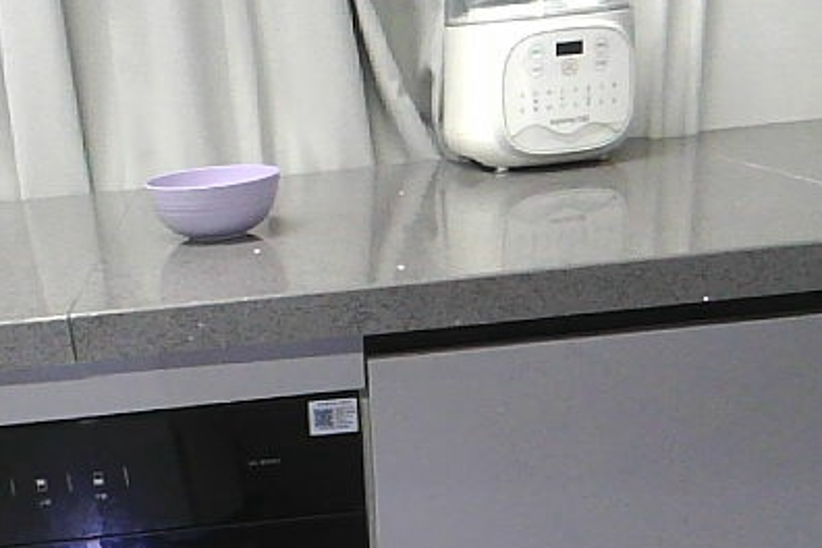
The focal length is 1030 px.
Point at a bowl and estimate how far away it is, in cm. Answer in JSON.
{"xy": [214, 202], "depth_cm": 95.8}
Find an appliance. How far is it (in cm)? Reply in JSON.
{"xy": [538, 36], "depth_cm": 113.1}
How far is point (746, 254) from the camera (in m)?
0.786
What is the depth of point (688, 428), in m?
0.852
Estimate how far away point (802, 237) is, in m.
0.795
